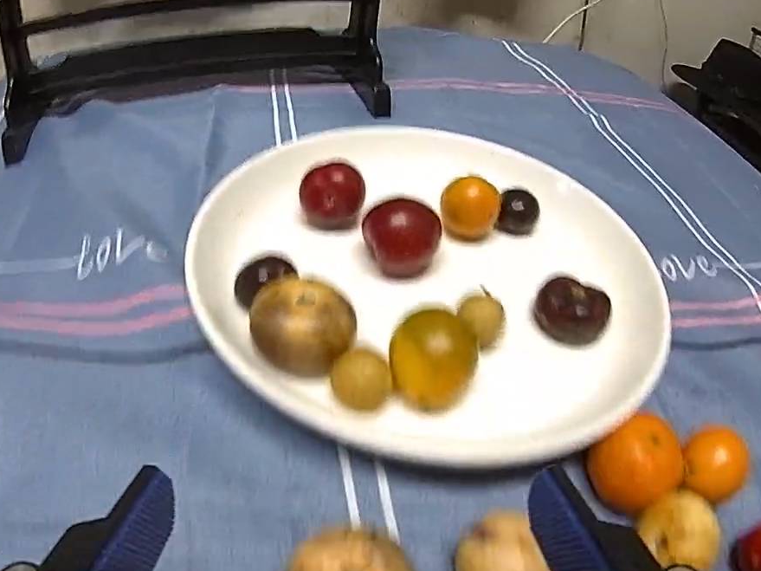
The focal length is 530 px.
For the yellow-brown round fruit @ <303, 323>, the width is 4.3 centimetres.
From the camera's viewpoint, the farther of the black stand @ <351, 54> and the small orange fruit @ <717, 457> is the black stand.
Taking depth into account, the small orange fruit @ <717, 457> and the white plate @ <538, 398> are 9.0 centimetres apart.
